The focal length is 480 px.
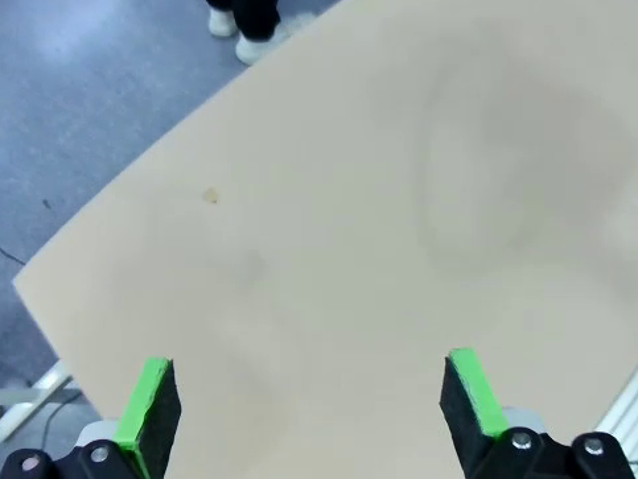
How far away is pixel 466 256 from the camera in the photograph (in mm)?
512

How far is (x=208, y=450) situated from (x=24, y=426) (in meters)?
1.318

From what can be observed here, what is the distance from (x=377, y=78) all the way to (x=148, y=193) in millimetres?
310

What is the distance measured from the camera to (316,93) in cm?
56.5

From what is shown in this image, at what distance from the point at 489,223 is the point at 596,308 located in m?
0.167

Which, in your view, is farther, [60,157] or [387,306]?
[60,157]

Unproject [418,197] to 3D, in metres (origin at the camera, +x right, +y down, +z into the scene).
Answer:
(0.111, -0.047, 0.530)

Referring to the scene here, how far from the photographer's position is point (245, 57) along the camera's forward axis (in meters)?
1.572

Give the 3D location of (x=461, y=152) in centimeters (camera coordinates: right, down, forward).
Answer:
(16.8, -10.2, 54.3)

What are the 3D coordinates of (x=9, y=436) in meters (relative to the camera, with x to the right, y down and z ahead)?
(-1.060, 0.682, 1.311)

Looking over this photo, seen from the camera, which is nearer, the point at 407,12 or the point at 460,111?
the point at 460,111

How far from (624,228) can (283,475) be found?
19.52 inches

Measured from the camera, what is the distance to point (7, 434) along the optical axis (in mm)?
1303

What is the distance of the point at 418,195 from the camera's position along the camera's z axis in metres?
0.530

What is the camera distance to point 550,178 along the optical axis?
0.534 meters

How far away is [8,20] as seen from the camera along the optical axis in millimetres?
1735

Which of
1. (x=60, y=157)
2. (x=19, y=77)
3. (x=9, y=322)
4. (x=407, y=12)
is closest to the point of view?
(x=407, y=12)

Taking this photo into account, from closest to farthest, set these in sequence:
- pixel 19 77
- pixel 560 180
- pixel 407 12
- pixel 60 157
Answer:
1. pixel 560 180
2. pixel 407 12
3. pixel 60 157
4. pixel 19 77

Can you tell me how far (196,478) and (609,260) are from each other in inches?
21.09

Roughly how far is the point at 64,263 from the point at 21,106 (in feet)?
4.925

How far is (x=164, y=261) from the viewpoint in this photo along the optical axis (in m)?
0.515

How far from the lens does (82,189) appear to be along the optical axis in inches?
59.08

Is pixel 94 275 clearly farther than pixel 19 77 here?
No
